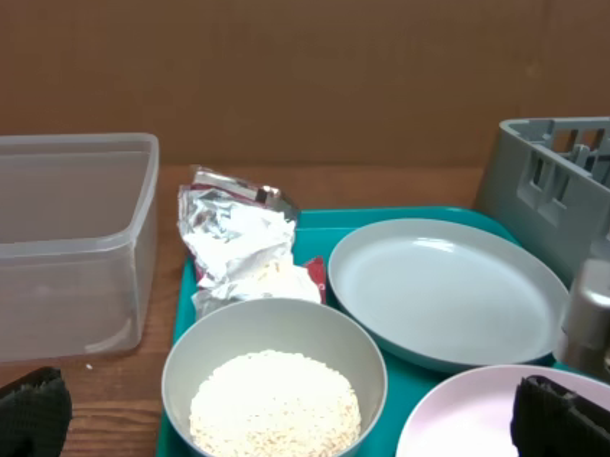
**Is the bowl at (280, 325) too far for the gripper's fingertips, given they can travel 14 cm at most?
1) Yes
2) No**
1

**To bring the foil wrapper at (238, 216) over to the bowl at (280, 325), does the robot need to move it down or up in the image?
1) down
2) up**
1

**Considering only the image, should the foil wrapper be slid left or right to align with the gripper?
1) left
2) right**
2

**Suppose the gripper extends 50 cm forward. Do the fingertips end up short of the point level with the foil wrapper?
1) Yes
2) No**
2

